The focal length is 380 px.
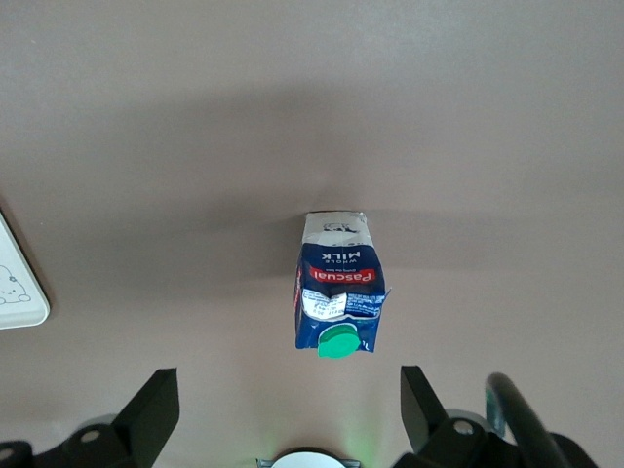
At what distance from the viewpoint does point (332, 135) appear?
0.431m

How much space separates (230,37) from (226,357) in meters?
0.440

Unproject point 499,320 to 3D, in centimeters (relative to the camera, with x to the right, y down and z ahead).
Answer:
(26.0, 11.9, 52.7)

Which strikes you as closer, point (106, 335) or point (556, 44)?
point (556, 44)

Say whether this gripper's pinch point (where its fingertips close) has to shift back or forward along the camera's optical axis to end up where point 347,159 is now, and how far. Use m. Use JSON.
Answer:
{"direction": "forward", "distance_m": 0.278}

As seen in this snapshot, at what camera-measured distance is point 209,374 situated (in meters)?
0.597

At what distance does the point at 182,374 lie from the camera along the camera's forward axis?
0.600m

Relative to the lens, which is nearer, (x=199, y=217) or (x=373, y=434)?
(x=199, y=217)

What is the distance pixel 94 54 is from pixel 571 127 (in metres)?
0.530

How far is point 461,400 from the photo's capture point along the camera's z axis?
59.5cm

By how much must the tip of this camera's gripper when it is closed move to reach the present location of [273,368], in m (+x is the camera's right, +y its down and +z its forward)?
(-0.053, 0.146, 0.421)

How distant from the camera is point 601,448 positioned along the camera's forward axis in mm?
626

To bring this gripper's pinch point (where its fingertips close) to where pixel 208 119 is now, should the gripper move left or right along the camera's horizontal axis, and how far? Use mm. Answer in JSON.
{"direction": "left", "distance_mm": 111}

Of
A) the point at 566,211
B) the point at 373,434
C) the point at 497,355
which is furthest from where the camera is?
the point at 373,434

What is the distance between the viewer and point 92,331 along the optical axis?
22.50 inches

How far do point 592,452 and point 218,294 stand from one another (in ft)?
2.207

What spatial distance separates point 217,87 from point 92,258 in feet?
0.976

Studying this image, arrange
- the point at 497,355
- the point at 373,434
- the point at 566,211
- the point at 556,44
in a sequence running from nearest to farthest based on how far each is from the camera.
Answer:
the point at 556,44 → the point at 566,211 → the point at 497,355 → the point at 373,434

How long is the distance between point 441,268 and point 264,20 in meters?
0.360

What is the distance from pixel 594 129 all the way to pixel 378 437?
0.553m

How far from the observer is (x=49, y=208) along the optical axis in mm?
487

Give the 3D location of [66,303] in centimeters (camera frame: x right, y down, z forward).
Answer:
(-36.5, 10.1, 55.1)

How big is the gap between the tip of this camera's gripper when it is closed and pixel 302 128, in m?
0.322

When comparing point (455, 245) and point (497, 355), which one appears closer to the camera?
point (455, 245)

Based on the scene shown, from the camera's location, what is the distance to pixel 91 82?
1.375 ft

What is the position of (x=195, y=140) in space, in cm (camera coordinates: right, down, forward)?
(-14.0, -11.1, 44.2)

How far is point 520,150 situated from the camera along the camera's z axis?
0.427 metres
